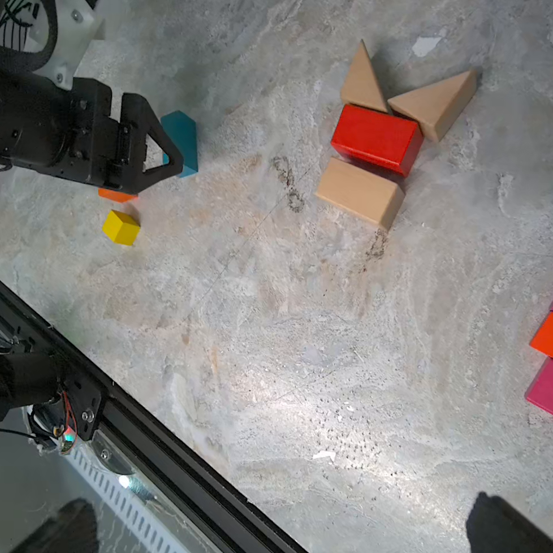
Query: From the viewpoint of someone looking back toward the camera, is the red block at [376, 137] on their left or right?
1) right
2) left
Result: 2)
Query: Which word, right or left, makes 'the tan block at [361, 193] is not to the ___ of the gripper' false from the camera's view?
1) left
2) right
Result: 2)
